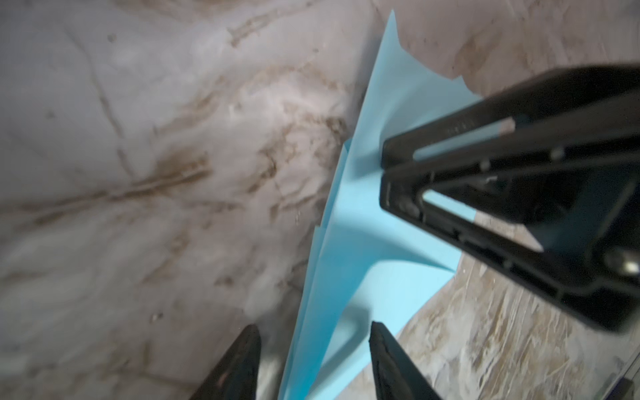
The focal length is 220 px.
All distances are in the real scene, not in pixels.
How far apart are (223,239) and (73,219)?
0.045 meters

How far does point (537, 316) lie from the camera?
209mm

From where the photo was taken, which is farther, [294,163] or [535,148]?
[294,163]

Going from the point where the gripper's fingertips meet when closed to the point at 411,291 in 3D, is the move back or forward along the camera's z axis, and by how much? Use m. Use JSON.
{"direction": "forward", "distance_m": 0.042}

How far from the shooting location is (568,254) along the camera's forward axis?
0.074 m

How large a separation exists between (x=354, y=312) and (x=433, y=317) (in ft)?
0.212

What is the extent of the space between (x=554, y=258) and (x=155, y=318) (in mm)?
142

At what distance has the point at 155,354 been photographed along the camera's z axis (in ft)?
0.272

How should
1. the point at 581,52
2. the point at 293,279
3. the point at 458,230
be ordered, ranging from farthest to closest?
the point at 581,52 > the point at 293,279 > the point at 458,230

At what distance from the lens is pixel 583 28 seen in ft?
0.682

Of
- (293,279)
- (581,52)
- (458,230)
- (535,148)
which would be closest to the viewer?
(535,148)

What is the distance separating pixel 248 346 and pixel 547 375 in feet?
1.048

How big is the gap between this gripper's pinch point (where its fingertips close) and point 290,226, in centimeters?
4.6

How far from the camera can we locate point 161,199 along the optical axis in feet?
0.264

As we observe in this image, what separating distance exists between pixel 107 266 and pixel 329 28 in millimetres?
126

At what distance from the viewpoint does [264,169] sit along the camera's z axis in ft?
0.312

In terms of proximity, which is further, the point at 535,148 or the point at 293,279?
the point at 293,279

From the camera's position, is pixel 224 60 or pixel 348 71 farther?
pixel 348 71

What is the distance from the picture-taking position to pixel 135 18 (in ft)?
0.244

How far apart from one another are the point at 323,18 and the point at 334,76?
2.4cm

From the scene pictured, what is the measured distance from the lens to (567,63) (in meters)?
0.200

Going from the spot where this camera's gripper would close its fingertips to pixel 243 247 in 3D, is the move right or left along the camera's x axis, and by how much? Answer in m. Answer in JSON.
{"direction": "left", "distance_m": 0.029}

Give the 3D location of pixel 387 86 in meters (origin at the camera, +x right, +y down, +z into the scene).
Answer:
(0.038, -0.061, 0.118)

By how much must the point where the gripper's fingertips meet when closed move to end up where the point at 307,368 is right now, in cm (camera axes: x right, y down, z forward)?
(-0.3, 1.9, 1.3)

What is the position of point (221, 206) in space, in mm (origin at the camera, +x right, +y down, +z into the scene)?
(-37, -1, 89)

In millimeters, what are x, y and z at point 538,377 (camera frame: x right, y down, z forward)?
(220, 152, 220)

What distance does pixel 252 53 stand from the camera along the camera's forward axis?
0.090 metres
